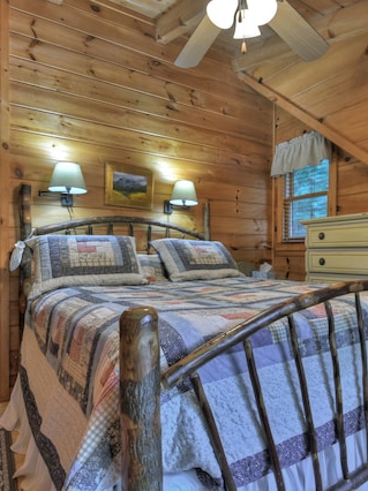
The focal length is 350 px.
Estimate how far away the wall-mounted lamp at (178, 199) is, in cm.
299.0
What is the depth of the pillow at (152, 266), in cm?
250.6
